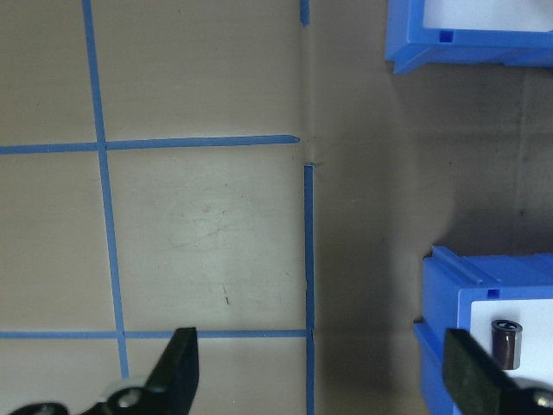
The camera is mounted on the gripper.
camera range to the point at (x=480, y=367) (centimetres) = 11
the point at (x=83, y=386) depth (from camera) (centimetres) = 52
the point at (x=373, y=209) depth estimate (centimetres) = 46
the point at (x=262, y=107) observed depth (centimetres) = 45
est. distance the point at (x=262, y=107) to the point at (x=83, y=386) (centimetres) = 42
